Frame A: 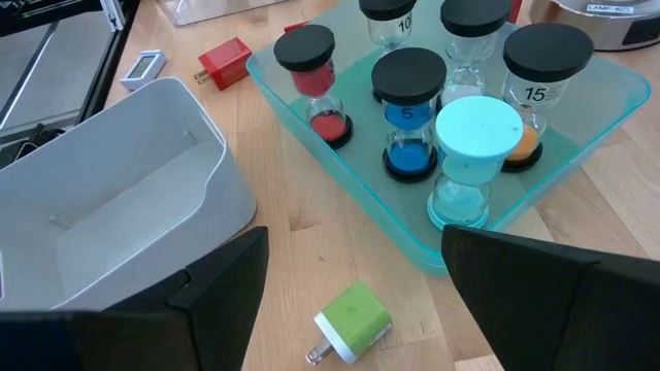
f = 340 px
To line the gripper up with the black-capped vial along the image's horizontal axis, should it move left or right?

Right

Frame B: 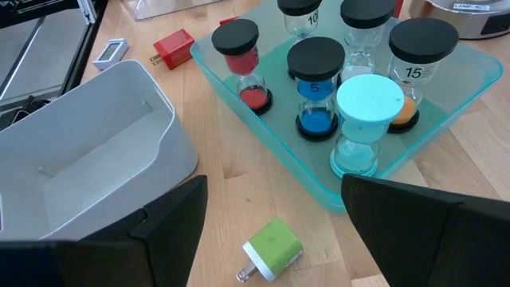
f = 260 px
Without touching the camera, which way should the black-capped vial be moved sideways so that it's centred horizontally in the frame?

Left

